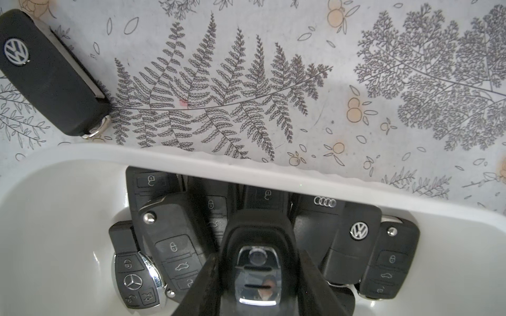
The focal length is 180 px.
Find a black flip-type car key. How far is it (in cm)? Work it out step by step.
Position in the image: (261, 198)
Opposite edges: (243, 196), (288, 203)
Size in the image = sqrt((288 - 243)**2 + (203 - 196)**2) = 46 px
Physical size ~ 3.1 cm
Distance from the camera = focal length * physical size / size in the image = 180 * 3.1 / 46 = 12.1 cm
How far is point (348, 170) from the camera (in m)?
0.136
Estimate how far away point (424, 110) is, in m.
0.129
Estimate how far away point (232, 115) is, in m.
0.124
